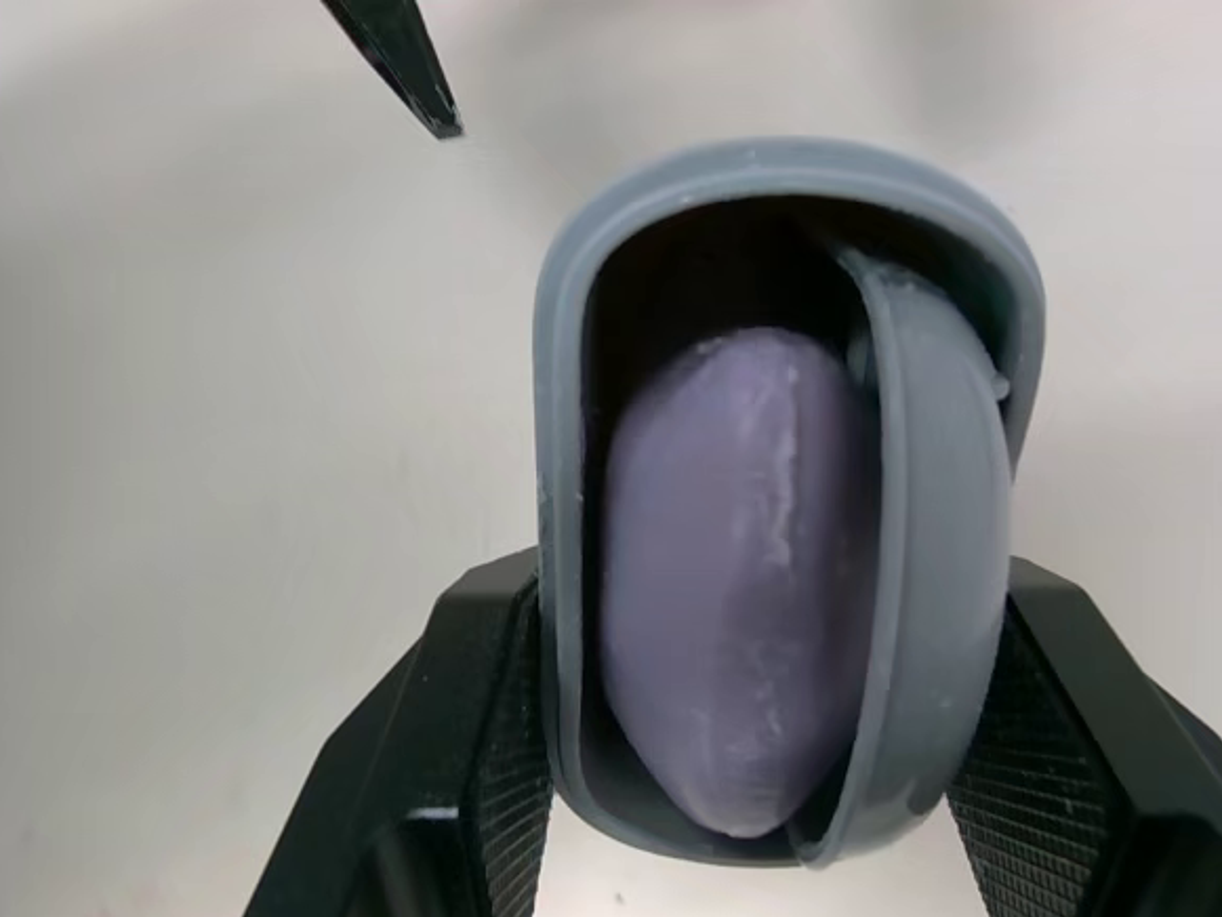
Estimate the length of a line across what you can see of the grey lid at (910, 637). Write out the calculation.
Real size: about 4.4 cm
Edges: (896, 832), (935, 291)
Size in pixels = sqrt((935 - 896)^2 + (832 - 291)^2) = 542 px
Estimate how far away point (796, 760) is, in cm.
6.3
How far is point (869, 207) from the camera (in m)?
0.06
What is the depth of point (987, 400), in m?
0.06
